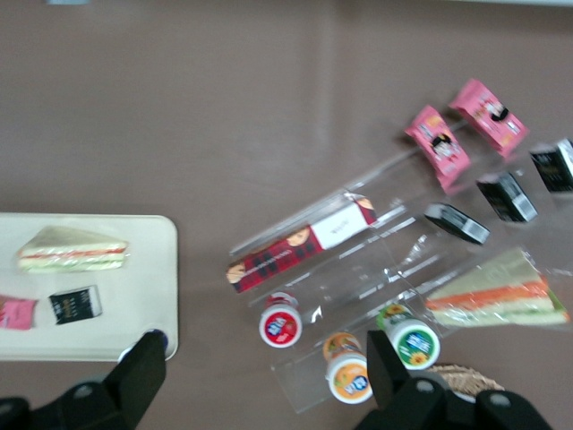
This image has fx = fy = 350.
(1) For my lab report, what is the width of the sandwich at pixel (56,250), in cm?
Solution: 7.6 cm
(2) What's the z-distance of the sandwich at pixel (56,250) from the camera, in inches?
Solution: 23.5 in
